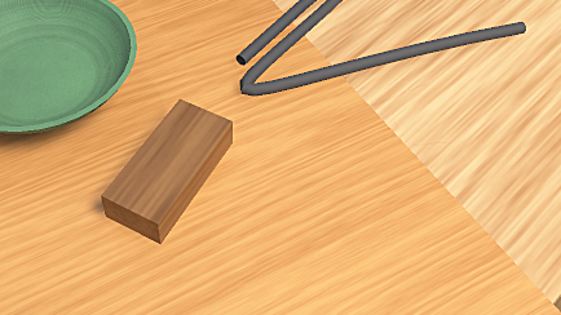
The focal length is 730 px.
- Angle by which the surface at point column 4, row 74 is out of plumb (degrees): 90°
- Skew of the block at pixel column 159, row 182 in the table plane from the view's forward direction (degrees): 22°
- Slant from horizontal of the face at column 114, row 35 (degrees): 50°
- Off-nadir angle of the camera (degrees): 38°
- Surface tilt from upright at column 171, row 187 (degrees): 90°
